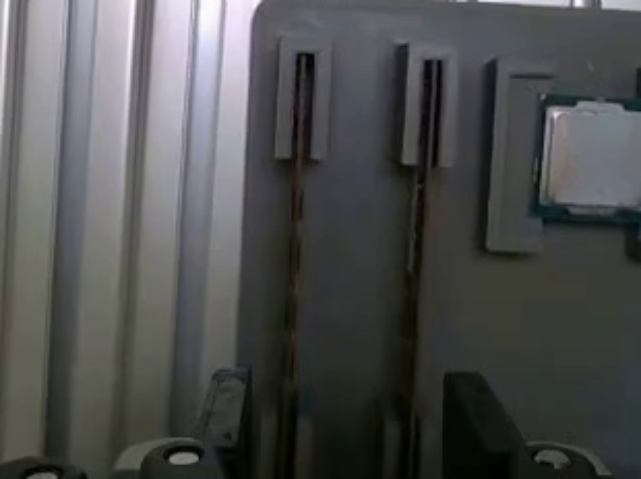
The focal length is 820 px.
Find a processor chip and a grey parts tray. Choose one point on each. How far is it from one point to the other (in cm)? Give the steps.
Processor chip: pixel (600, 143), depth ≈ 23.9 cm
Grey parts tray: pixel (613, 335), depth ≈ 25.5 cm
Gap across the image ≈ 6.1 cm
Depth gap = 25.5 - 23.9 = 1.6 cm
Straight-line distance = sqrt(gap across the image^2 + depth gap^2) = sqrt(6.1^2 + 1.6^2) = 6.3 cm
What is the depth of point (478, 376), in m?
0.146
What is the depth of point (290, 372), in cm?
25.1
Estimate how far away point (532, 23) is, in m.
0.249
